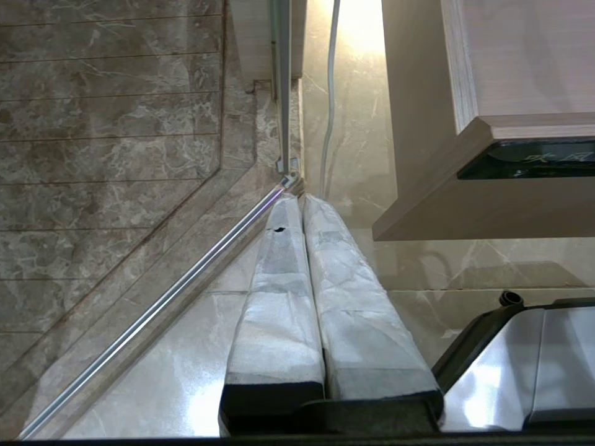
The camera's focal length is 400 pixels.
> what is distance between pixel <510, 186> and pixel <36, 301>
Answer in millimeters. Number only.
602
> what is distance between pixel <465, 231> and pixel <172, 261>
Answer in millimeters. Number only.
384
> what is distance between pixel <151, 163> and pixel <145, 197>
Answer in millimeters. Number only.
56
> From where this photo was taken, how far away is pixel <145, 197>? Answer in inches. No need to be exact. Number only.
23
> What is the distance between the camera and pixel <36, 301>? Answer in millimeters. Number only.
550
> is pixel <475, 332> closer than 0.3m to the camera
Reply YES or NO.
NO
